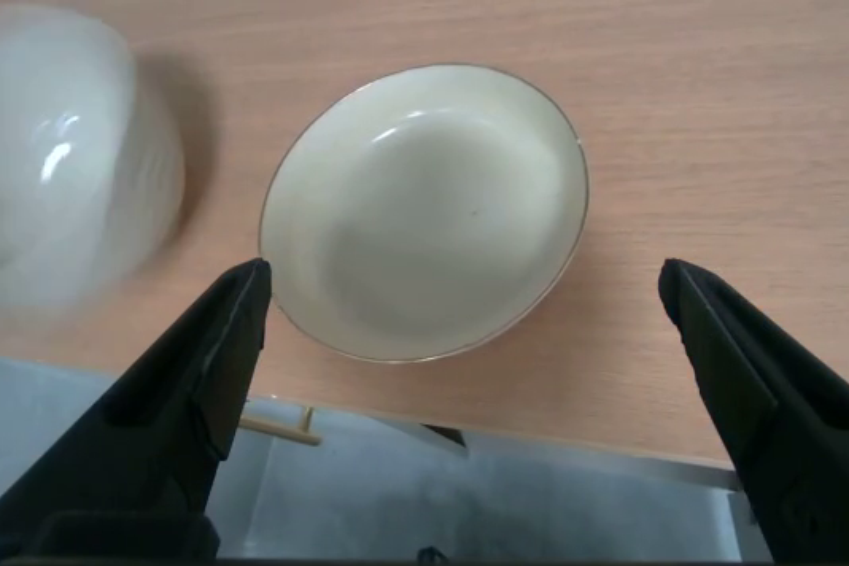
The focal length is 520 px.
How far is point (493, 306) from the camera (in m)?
0.232
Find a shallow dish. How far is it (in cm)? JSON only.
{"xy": [425, 205], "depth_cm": 26.4}
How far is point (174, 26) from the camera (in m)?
0.398
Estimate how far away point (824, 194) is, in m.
0.214
